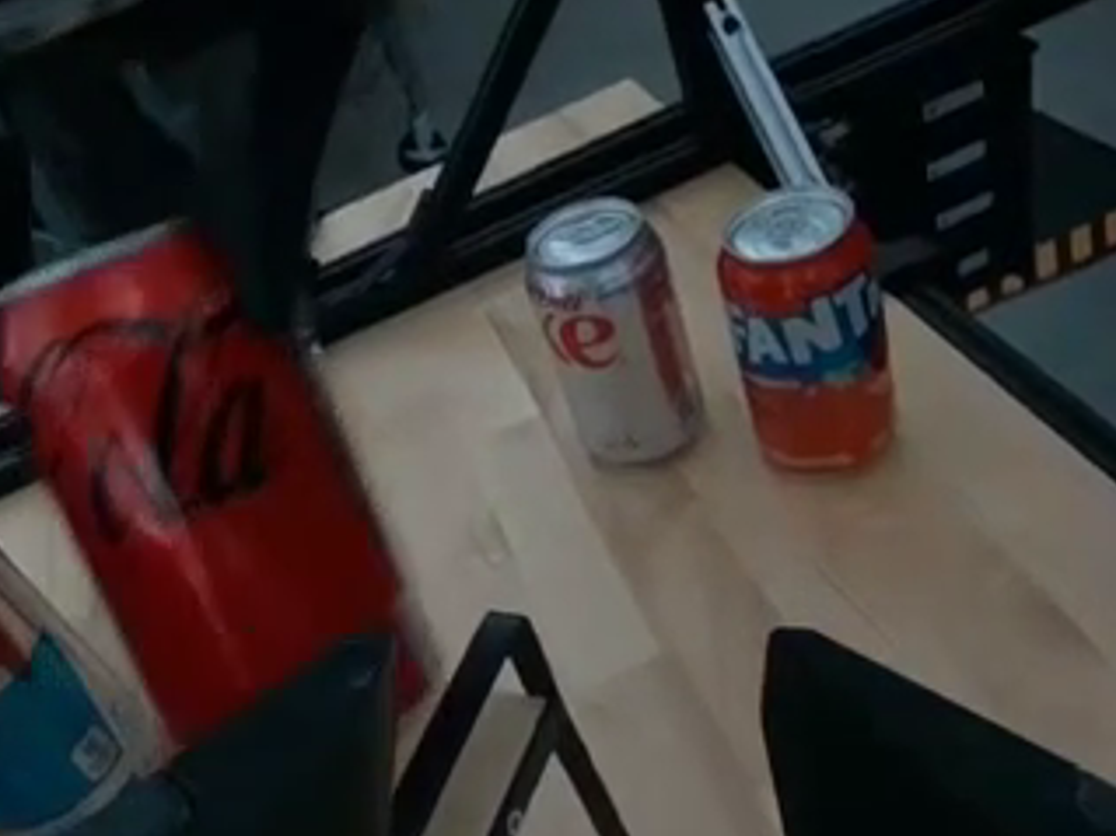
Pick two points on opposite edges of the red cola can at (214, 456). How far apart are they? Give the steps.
Physical size ≈ 5.8 cm
Opposite edges: (71, 527), (322, 403)
Size in the image = √((322 - 71)² + (527 - 403)²) = 280 px
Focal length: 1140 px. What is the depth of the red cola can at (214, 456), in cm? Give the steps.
Depth = focal length × physical size / size in the image = 1140 × 5.8 / 280 = 23.6 cm
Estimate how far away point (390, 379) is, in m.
0.705
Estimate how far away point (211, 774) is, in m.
0.074
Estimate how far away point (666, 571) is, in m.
0.514
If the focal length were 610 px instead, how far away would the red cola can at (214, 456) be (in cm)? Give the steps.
Depth = focal length × physical size / size in the image = 610 × 5.8 / 280 = 12.6 cm
